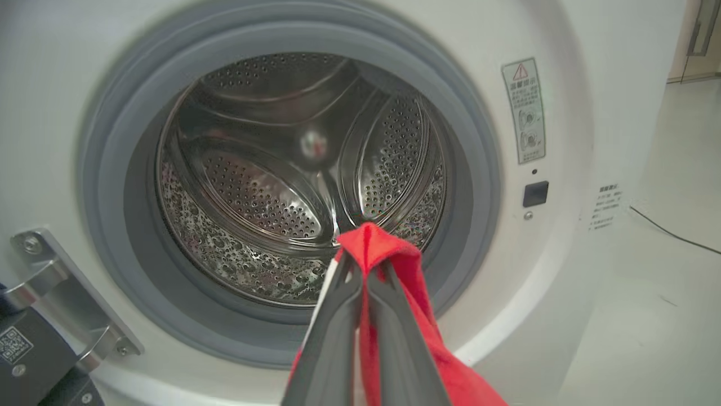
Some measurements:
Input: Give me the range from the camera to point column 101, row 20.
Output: About 15.5 cm.
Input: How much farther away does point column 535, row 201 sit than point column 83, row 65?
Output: About 8.6 cm.
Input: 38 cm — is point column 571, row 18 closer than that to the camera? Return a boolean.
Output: True
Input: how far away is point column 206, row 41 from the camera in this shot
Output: About 17.5 cm.
